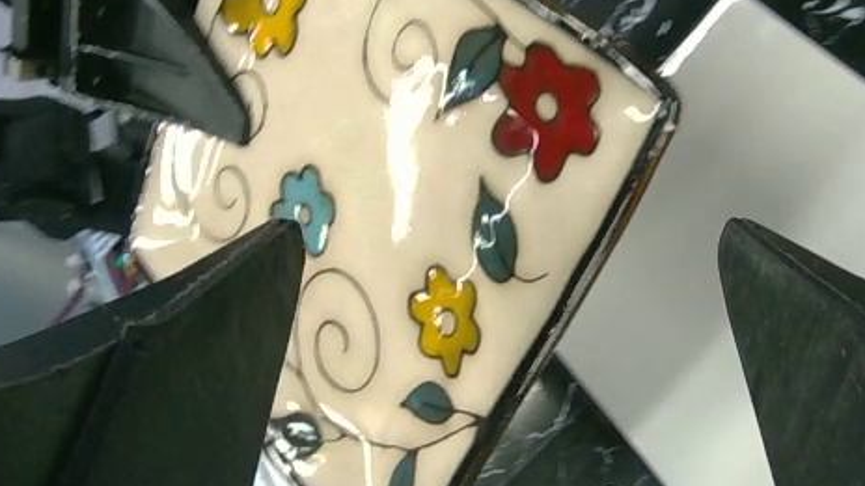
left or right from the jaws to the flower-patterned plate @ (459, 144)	Left
